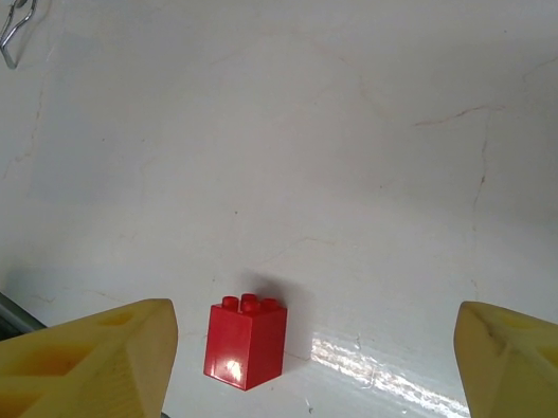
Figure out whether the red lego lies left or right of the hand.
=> left
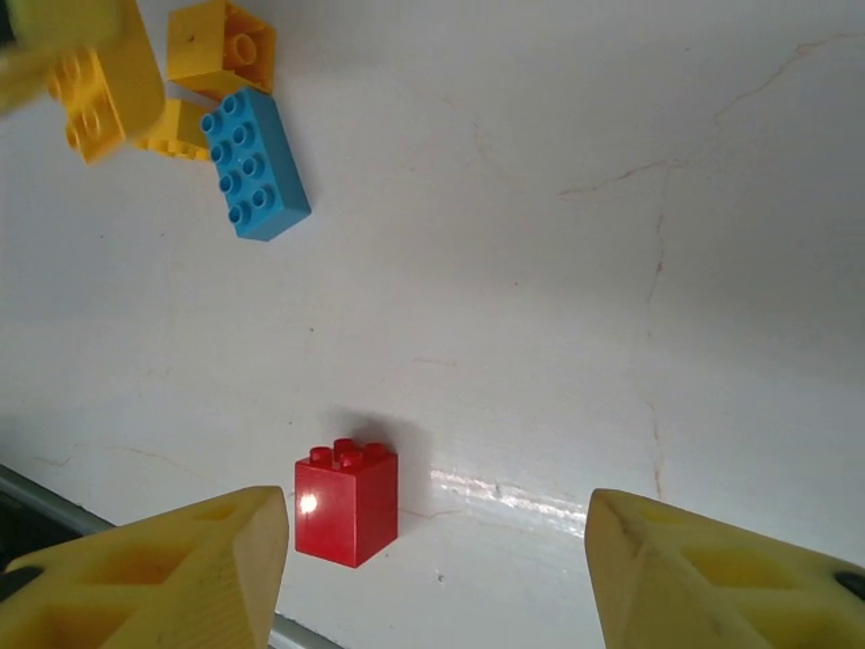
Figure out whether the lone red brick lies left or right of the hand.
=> left
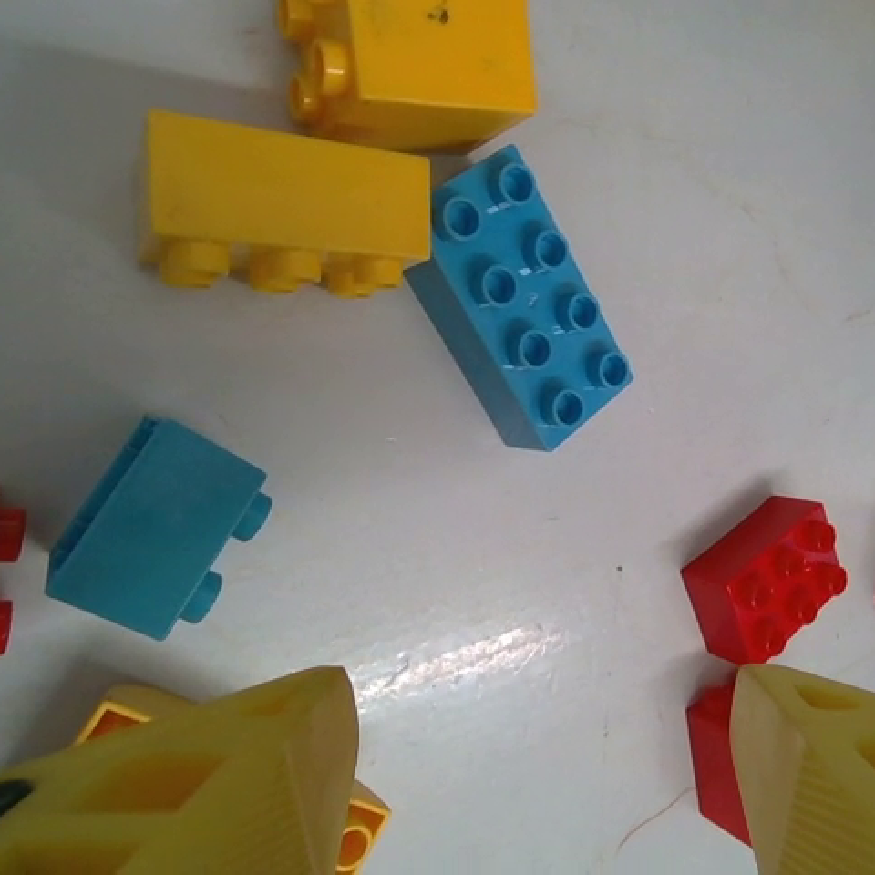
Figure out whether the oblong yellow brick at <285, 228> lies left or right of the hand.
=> left
